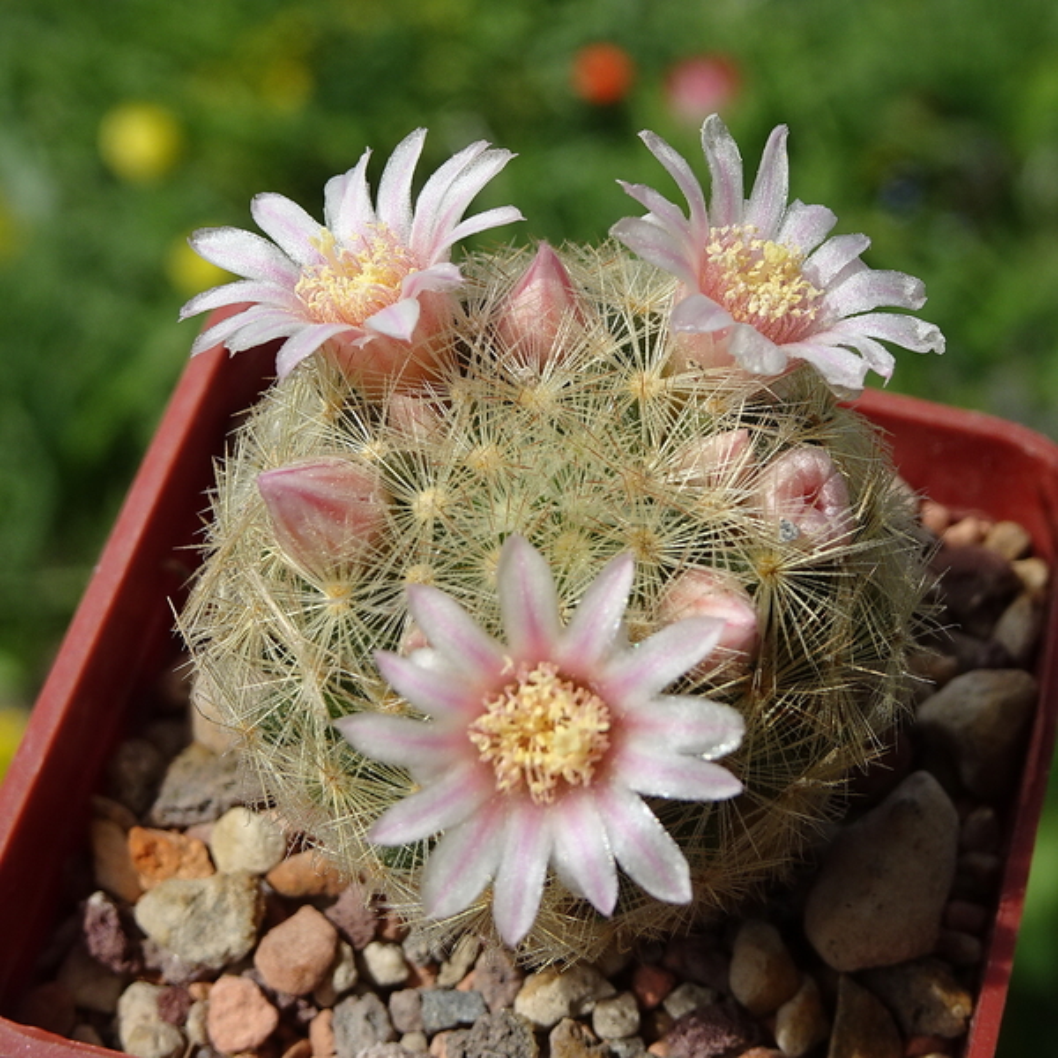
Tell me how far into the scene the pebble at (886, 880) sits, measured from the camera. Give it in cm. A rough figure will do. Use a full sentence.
Looking through the camera, the pebble at (886, 880) is about 13 cm away.
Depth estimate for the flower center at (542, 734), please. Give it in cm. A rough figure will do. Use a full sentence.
Measured from the camera, the flower center at (542, 734) is 10 cm away.
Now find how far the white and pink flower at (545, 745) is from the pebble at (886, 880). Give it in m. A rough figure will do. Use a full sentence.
The Euclidean distance from the pebble at (886, 880) to the white and pink flower at (545, 745) measures 0.04 m.
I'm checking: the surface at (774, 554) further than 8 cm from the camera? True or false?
True
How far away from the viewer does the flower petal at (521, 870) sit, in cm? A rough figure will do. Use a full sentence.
In camera coordinates, the flower petal at (521, 870) has a depth of 10 cm.
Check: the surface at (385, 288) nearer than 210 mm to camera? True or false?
True
